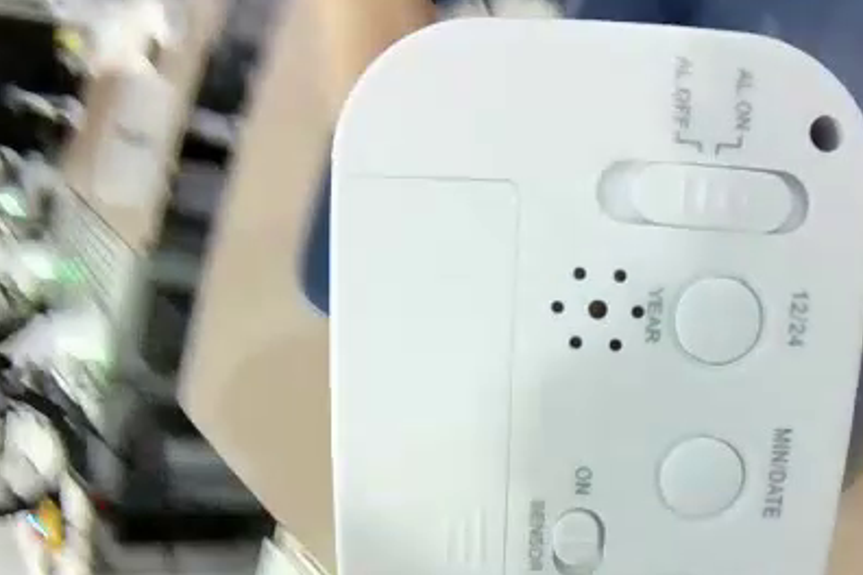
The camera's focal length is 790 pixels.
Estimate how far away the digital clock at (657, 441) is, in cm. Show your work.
Real size: about 6.7 cm
Opposite edges: (332, 441), (848, 441)
Apparent size = 848 - 332 = 516 px
Depth = focal length * real size / apparent size = 790 * 6.7 / 516 = 10.3 cm
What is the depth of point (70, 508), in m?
1.714
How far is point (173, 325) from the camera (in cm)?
186.5
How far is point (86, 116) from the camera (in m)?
2.056
